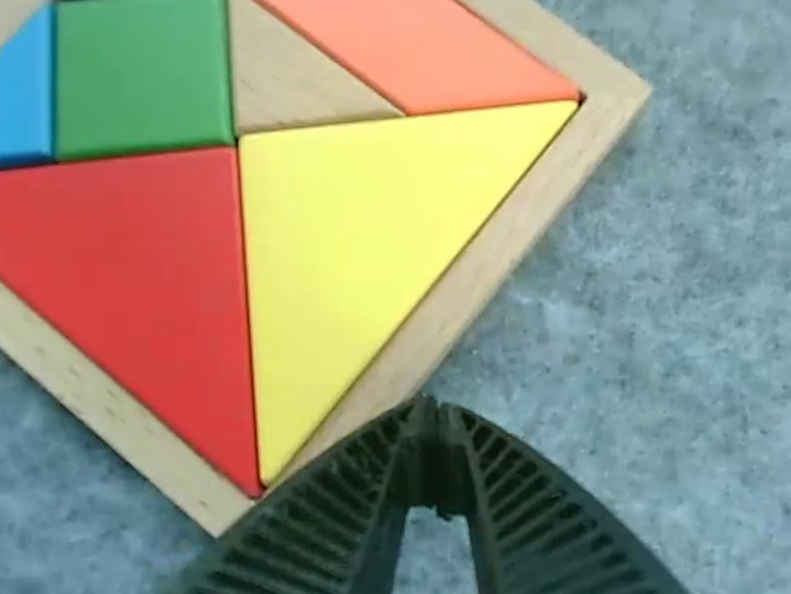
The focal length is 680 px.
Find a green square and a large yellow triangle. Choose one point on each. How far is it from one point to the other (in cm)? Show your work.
Green square: at (143, 60), depth ≈ 13.7 cm
Large yellow triangle: at (360, 210), depth ≈ 13.3 cm
Offset in the image plane ≈ 5.4 cm
Depth offset = 13.7 - 13.3 = 0.4 cm
Distance = sqrt(offset in the image plane^2 + depth offset^2) = sqrt(5.4^2 + 0.4^2) = 5.4 cm
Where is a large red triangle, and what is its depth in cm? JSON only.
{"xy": [123, 248], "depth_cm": 13.2}
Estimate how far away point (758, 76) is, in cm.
14.7
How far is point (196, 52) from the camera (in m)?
0.138
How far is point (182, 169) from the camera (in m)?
0.134
